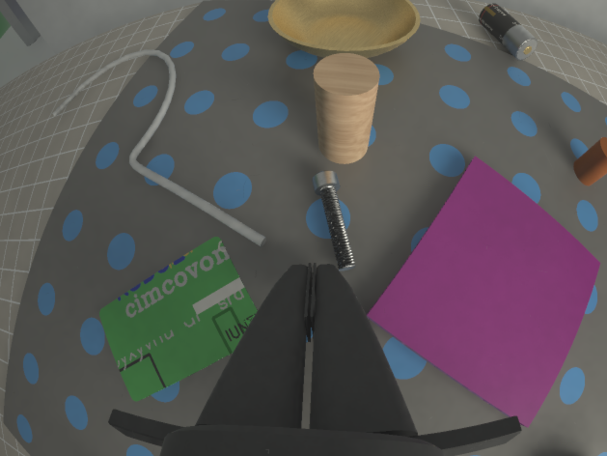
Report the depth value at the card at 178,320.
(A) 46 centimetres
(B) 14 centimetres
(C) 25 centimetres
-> B
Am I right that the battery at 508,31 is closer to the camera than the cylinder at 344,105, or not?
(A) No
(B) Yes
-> A
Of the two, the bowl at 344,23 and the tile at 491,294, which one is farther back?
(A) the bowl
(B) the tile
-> A
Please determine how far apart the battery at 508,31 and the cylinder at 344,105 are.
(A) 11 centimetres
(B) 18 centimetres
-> B
